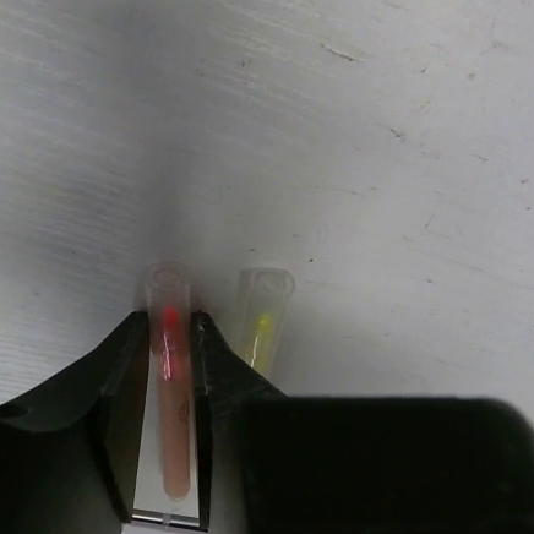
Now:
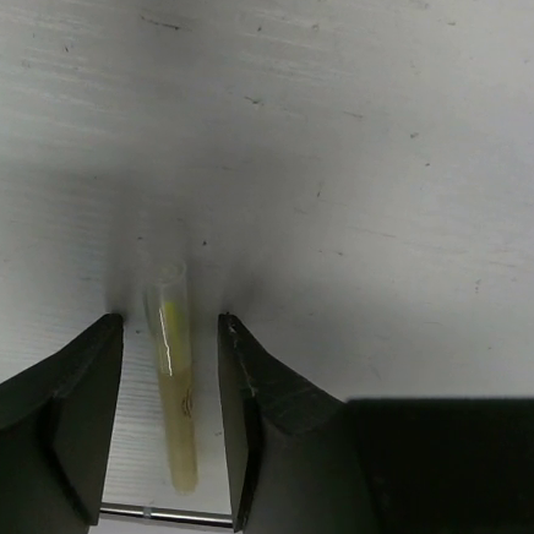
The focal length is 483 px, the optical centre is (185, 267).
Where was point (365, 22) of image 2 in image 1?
[514, 77]
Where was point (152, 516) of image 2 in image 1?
[171, 523]
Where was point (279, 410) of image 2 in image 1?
on the gripper
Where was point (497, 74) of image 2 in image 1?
out of view
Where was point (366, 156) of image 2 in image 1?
[479, 194]
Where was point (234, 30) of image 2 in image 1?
[401, 68]
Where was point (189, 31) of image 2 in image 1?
[361, 64]
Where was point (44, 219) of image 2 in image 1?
[168, 222]
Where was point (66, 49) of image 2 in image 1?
[244, 65]
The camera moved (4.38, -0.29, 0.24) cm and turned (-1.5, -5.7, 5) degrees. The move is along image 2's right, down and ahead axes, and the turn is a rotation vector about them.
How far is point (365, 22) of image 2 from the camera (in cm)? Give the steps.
Match in image 1: (514, 77)
Lens distortion: small
Without the rotation = (514, 77) rotated by (1.5, 5.7, -5) degrees = (574, 14)
Parallax in x = 574 - 365 = 209 px
Pixels from centre = 574 - 185 = 389 px
Depth = (focal length * move right - pixels from centre * move ahead) / parallax = (483 * 4.38 - 389 * 0.24) / 209 = (2115.54 - 93.36) / 209 = 2022.18 / 209 = 9.7 cm
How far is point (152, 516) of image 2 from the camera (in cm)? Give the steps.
Match in image 1: (171, 523)
Lens distortion: small
Without the rotation = (171, 523) rotated by (1.5, 5.7, -5) degrees = (241, 506)
Parallax in x = 241 - 152 = 89 px
Pixels from centre = 241 - 185 = 56 px
Depth = (focal length * move right - pixels from centre * move ahead) / parallax = (483 * 4.38 - 56 * 0.24) / 89 = (2115.54 - 13.44) / 89 = 2102.1 / 89 = 23.6 cm
